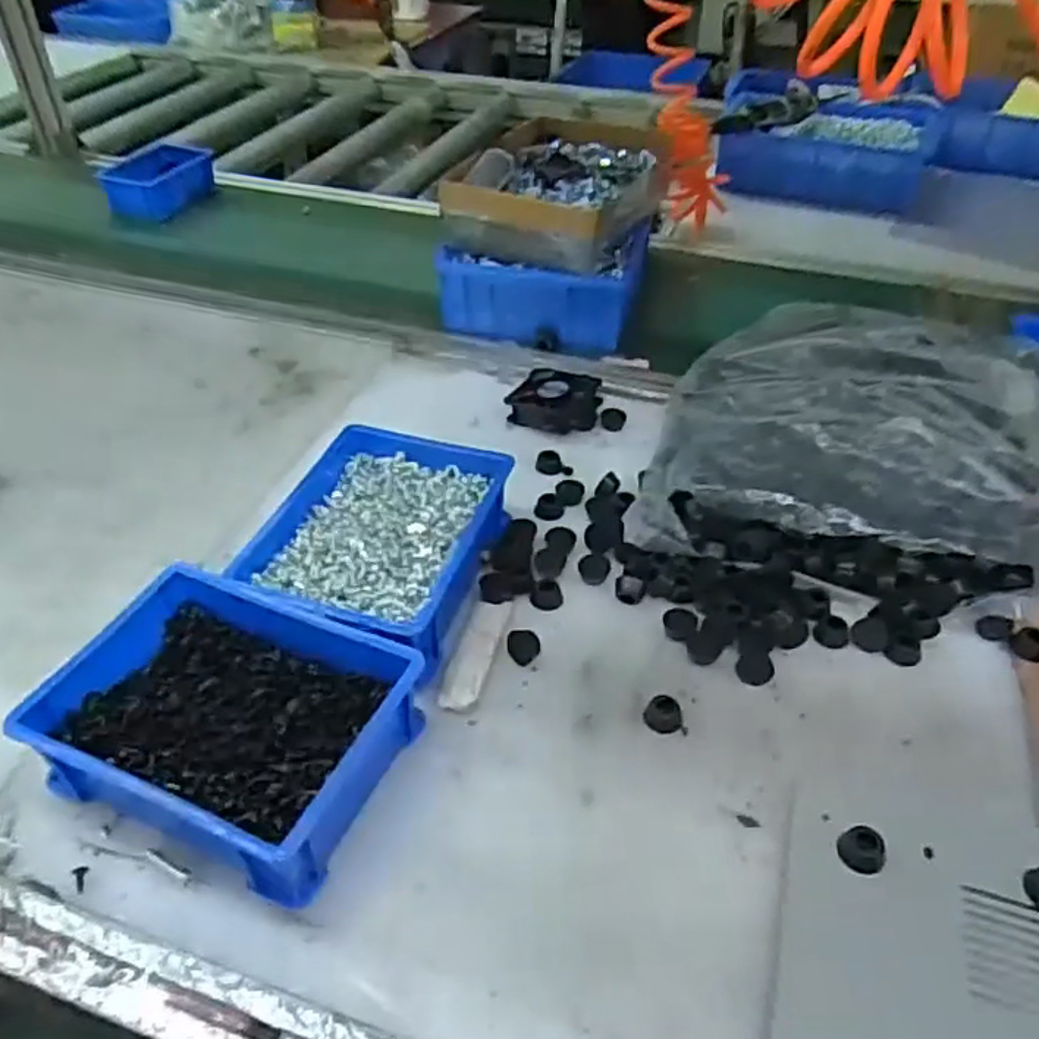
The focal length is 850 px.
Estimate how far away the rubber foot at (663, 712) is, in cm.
55.0
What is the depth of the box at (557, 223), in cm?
93.2
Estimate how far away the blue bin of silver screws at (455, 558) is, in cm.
63.1
